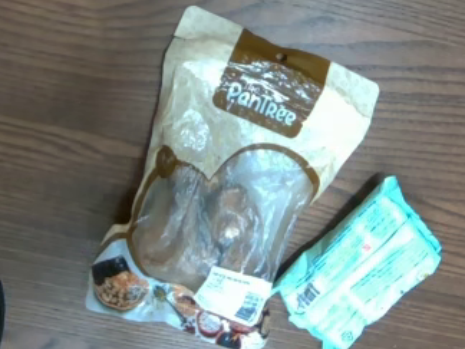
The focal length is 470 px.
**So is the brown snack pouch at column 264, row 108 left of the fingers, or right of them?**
Right

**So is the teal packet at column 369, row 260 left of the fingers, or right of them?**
Right

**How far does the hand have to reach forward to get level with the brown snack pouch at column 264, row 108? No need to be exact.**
0.24 m

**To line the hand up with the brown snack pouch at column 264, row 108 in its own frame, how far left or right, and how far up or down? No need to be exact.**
0.03 m right; 0.06 m down

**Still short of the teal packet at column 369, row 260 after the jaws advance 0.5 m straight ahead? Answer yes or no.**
No

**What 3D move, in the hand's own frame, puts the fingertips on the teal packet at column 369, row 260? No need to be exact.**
0.11 m right; 0.16 m down; 0.19 m forward

